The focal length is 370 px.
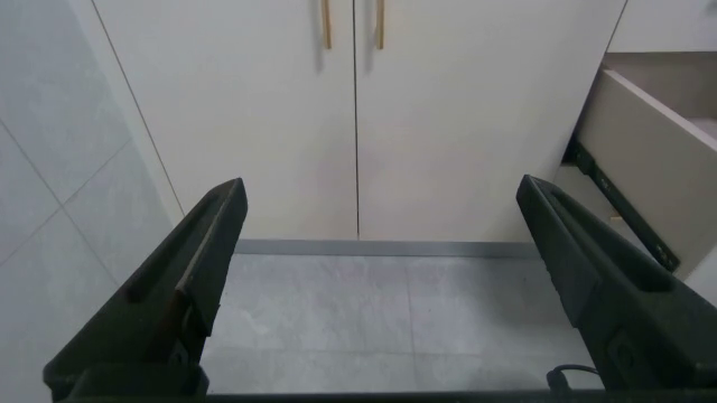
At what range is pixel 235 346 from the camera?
74.9 cm

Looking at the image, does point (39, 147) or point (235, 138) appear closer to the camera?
point (39, 147)

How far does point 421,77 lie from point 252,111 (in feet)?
0.904

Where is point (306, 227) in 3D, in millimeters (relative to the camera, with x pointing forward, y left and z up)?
(775, 107, -44)

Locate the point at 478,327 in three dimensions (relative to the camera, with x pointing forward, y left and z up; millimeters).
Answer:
(759, -252, -250)

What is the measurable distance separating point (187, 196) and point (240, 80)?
0.920 ft

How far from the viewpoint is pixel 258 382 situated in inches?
27.34

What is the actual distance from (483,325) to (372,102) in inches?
20.02

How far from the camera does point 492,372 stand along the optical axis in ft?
2.276

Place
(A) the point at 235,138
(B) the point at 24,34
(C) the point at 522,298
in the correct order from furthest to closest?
(C) the point at 522,298 → (A) the point at 235,138 → (B) the point at 24,34

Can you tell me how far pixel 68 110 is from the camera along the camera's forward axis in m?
0.504

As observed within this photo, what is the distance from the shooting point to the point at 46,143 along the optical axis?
0.472 metres

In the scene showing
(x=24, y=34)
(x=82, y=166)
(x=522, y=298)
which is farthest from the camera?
(x=522, y=298)

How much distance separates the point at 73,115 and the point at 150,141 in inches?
5.38

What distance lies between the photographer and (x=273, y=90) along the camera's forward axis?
0.577m

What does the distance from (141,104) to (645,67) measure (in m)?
0.841

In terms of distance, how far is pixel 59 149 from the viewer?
49.3cm

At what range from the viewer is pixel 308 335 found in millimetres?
762

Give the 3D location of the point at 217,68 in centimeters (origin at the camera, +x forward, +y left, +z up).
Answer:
(55.6, 21.1, 21.0)

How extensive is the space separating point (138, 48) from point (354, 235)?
50.2 cm

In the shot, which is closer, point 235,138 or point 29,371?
point 29,371

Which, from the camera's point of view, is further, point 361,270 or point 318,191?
point 361,270

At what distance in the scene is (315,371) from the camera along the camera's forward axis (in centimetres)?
70.9
